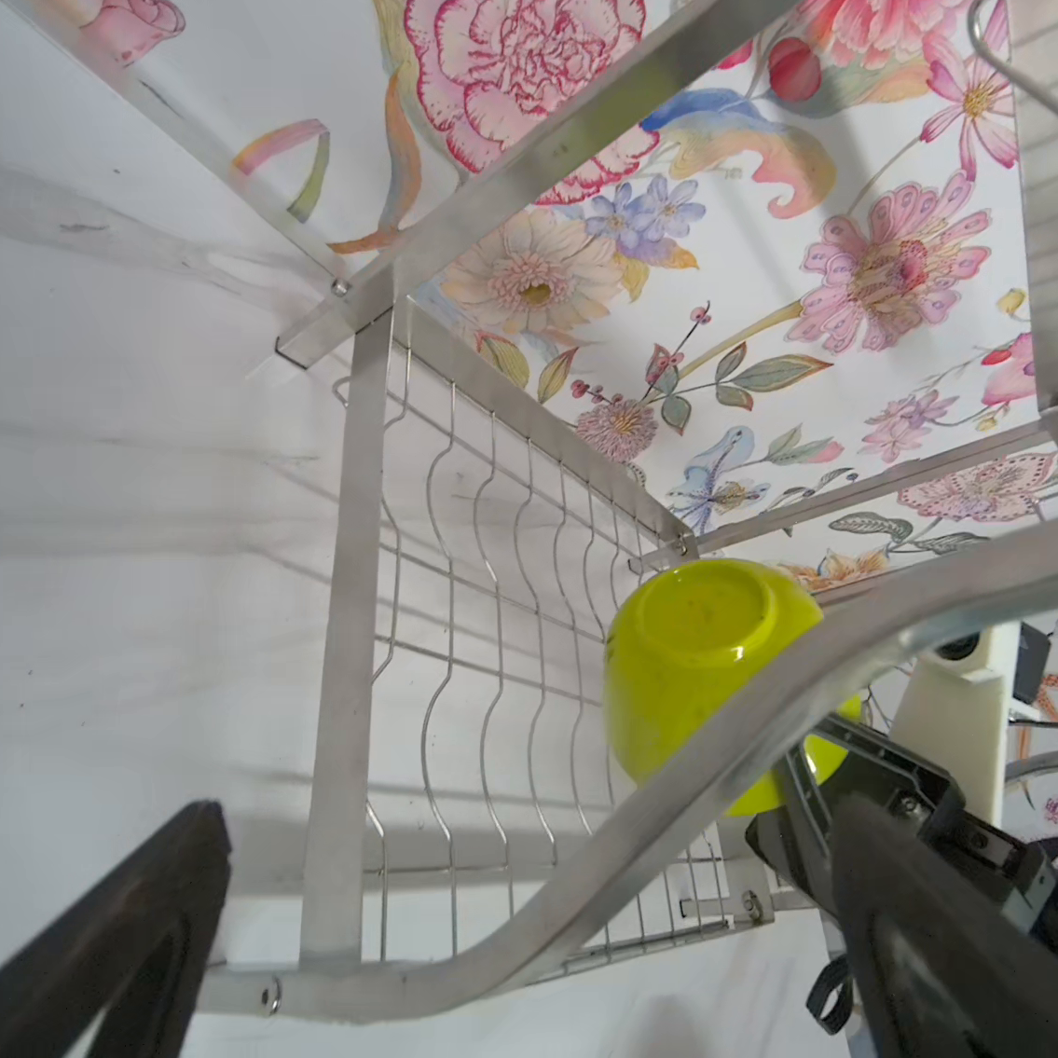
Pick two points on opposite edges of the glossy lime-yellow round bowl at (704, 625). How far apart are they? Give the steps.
Physical size ≈ 9.5 cm
Edges: (605, 720), (769, 567)
Size in the image = √((769 - 605)² + (720 - 567)²) = 224 px
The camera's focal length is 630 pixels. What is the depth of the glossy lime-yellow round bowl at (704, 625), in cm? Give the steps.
Distance = focal length · physical size / size in the image = 630 · 9.5 / 224 = 26.7 cm
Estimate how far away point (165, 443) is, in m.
0.268
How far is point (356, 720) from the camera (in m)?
0.221
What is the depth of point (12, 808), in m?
0.190
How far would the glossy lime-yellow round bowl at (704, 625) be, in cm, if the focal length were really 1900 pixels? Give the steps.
Distance = focal length · physical size / size in the image = 1900 · 9.5 / 224 = 80.6 cm
